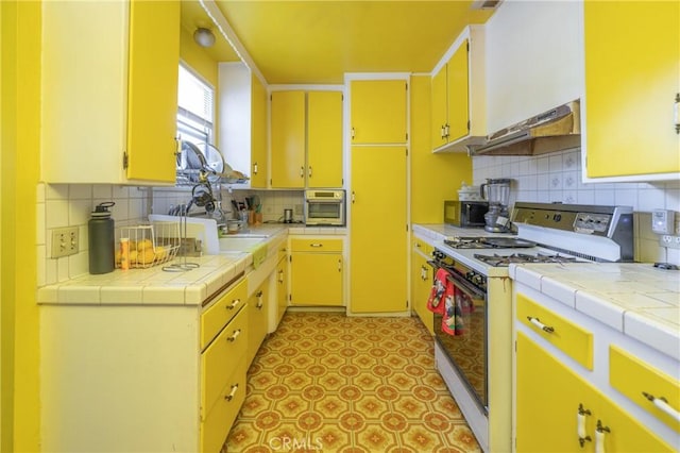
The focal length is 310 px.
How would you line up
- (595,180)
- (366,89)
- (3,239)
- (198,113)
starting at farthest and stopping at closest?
1. (366,89)
2. (198,113)
3. (595,180)
4. (3,239)

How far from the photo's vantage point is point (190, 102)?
8.12 ft

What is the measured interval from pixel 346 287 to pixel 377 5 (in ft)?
7.83

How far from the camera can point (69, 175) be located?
1.17 m

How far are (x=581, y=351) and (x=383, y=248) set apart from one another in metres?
2.24

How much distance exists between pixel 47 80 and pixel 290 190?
8.40 ft

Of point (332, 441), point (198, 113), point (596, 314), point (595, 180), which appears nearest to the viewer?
point (596, 314)

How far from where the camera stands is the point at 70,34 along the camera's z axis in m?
1.15

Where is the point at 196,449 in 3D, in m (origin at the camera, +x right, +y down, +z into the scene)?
(-0.52, 0.80, 1.12)

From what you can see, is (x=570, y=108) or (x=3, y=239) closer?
(x=3, y=239)

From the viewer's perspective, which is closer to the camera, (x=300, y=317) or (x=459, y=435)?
(x=459, y=435)

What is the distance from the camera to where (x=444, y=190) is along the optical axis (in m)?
3.17

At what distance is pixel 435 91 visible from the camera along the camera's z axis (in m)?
3.03

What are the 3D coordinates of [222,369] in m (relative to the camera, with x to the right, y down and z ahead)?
(-0.50, 0.61, 1.33)

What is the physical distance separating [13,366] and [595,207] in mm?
2443

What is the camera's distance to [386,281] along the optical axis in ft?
10.3

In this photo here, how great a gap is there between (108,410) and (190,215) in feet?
4.59

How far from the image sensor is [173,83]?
1446 millimetres

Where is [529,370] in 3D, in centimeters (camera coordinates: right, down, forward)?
(73, 55, 120)

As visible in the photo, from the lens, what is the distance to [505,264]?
1375 mm

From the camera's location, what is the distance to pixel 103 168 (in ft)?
3.82

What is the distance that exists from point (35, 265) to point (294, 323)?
83.7 inches

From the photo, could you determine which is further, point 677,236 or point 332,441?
point 332,441
